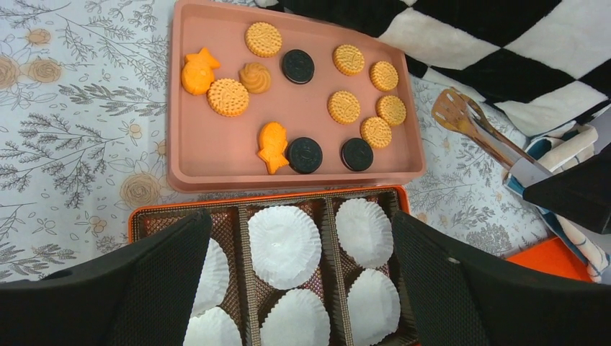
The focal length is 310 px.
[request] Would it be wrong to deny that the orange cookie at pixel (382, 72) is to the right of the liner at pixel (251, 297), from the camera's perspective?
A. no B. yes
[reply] B.
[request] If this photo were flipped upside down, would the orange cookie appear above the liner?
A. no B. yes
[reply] A.
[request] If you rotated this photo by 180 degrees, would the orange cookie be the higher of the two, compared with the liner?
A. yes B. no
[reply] B.
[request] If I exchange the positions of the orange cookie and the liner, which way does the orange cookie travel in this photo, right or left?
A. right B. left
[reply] B.
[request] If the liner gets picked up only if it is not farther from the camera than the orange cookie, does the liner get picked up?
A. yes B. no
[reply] A.
